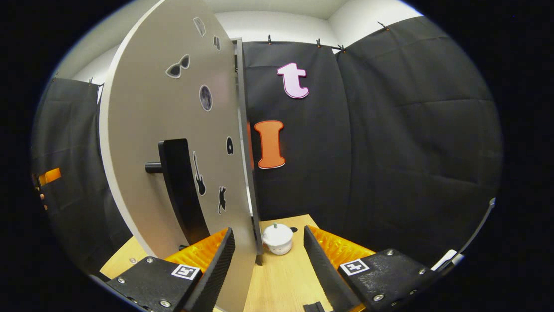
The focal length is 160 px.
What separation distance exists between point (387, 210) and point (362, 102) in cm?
77.7

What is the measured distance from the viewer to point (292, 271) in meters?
0.494

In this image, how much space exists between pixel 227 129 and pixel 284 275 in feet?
2.134

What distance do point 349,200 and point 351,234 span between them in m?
0.324

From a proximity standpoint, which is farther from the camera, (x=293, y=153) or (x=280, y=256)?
(x=293, y=153)

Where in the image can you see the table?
(288,283)

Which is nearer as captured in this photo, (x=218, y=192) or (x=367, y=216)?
(x=218, y=192)

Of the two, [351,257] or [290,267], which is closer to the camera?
[351,257]

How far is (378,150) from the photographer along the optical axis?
819 millimetres

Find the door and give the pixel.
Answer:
(164, 123)

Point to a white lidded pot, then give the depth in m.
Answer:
(277,239), 0.589 m

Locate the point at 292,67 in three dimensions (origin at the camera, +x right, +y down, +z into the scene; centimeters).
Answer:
(11.6, -66.2, 90.7)

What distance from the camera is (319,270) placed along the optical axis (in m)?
0.087

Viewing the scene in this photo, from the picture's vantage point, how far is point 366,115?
2.852 feet

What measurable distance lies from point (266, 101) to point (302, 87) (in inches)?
10.26

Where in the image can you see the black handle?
(178, 188)

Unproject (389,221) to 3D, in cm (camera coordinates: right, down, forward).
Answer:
(69.6, 44.4, 71.5)

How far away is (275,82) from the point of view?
2.971 ft

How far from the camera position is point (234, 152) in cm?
37.3

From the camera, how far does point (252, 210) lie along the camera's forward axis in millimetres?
460

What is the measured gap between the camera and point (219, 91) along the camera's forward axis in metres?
0.295
